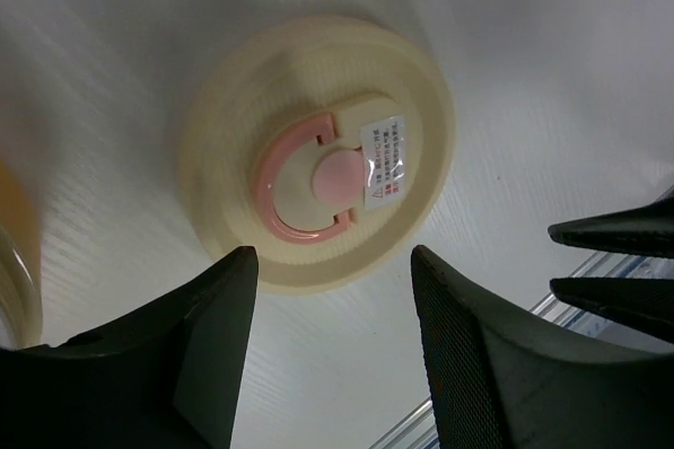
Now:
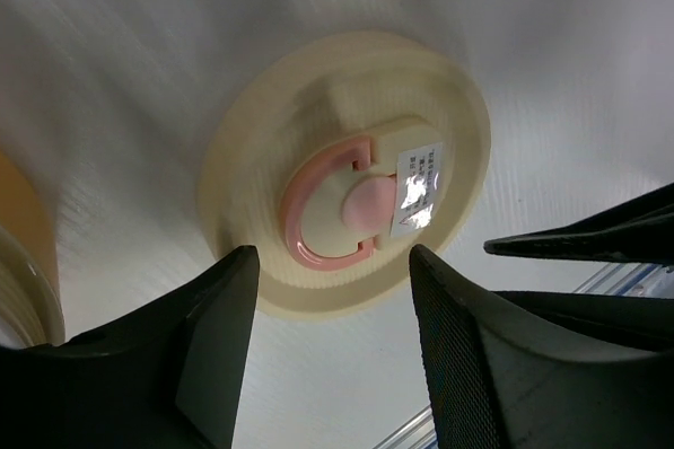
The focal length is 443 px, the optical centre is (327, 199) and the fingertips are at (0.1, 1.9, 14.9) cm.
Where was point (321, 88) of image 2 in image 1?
[281, 66]
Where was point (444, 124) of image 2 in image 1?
[406, 99]
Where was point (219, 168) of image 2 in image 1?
[192, 147]
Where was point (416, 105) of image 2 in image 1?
[375, 80]
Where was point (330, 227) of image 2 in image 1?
[303, 200]
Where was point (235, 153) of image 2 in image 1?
[204, 132]
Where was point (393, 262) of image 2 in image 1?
[374, 237]
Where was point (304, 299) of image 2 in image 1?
[286, 274]
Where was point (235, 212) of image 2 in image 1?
[210, 189]
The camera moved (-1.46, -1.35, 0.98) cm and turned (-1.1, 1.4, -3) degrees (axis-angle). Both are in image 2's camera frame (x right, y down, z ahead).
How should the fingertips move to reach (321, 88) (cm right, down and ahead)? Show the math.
In image 1: (281, 66)
Lens distortion: small
With the camera's turn undone = (281, 66) rotated by (1.1, -1.4, 3) degrees = (277, 54)
Disparity in x = 277 − 321 = -44 px
Pixels from centre = 277 − 327 = -50 px
Depth = (focal length × move right − pixels from centre × move ahead) / disparity = (443 × (-1.46) − (-50) × 0.98) / (-44) = (-646.78 − (-49)) / (-44) = -597.78 / (-44) = 13.6 cm
Right of the camera = (x − centre x) × depth / focal length = (321 − 327) × 13.6 / 443 = -0.2 cm
Down from the camera = (y − centre y) × depth / focal length = (88 − 199) × 13.6 / 443 = -3.4 cm
From the fingertips = (right, down, depth) − fingertips = (-0.2, -3.4, 13.6) − (0.1, 1.9, 14.9) = (-0.3, -5.3, -1.3) cm
If I closed now, would that point be between the fingertips? no
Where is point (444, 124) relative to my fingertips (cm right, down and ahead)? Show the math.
In image 1: (406, 99)
Lens distortion: small
With the camera's turn undone = (406, 99) rotated by (1.1, -1.4, 3) degrees = (401, 94)
Disparity in x = 401 − 444 = -43 px
Pixels from centre = 401 − 327 = 74 px
Depth = (focal length × move right − pixels from centre × move ahead) / disparity = (443 × (-1.46) − 74 × 0.98) / (-43) = (-646.78 − 72.52) / (-43) = -719.3 / (-43) = 16.7 cm
Right of the camera = (x − centre x) × depth / focal length = (444 − 327) × 16.7 / 443 = 4.4 cm
Down from the camera = (y − centre y) × depth / focal length = (124 − 199) × 16.7 / 443 = -2.8 cm
From the fingertips = (right, down, depth) − fingertips = (4.4, -2.8, 16.7) − (0.1, 1.9, 14.9) = (4.3, -4.7, 1.8) cm
If I closed now, would that point be between the fingertips? no
